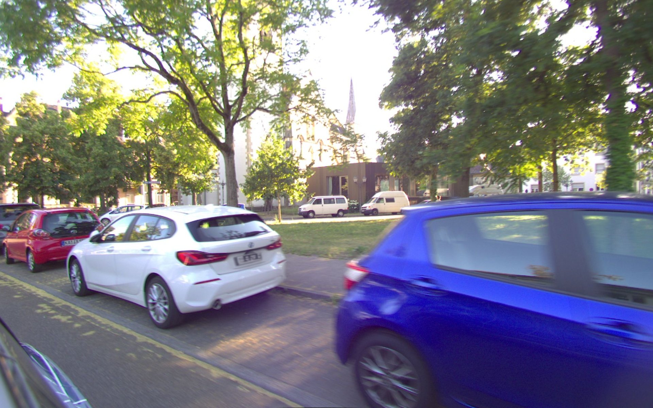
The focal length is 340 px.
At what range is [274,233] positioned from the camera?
4835mm

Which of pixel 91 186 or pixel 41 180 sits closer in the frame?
pixel 91 186

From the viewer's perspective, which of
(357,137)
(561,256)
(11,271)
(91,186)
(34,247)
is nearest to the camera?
(561,256)

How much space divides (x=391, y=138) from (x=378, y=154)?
4.53 meters

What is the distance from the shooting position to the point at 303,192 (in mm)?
22867

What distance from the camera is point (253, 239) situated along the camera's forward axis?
173 inches

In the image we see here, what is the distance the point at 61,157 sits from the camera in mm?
32416

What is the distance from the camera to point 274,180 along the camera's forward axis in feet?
76.0

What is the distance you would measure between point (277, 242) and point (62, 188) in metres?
40.8

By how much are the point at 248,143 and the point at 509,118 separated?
113ft

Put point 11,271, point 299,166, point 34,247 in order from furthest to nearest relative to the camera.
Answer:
point 299,166 > point 11,271 > point 34,247

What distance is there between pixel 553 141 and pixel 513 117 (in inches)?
326

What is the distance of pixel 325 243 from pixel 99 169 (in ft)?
93.2

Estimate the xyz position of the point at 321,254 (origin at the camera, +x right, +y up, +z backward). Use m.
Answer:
(0.01, -1.22, -8.19)

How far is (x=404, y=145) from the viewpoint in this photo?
19025mm

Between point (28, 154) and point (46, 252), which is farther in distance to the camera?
point (28, 154)

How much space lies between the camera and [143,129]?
17.6 m

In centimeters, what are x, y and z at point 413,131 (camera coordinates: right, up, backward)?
(505, 381, -1870)

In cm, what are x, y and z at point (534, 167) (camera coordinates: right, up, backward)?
(885, 143, -1407)

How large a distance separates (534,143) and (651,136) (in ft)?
49.0

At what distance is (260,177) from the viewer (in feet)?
77.0

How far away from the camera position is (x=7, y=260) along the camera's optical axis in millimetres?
9060

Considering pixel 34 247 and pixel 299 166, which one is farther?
pixel 299 166
